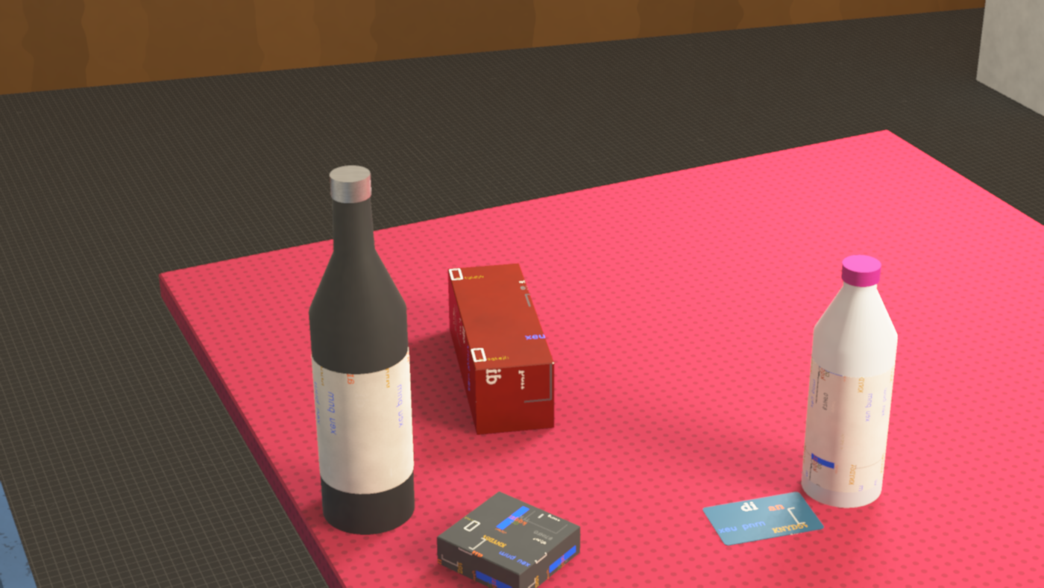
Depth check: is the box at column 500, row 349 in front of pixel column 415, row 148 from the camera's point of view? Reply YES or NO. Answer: YES
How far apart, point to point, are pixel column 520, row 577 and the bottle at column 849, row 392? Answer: 0.30 meters
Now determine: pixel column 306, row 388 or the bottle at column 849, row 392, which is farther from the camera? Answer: pixel column 306, row 388
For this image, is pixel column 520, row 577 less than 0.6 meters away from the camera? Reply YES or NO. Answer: NO
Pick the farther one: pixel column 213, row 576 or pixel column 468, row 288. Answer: pixel column 213, row 576
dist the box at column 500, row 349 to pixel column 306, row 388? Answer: 0.20 meters
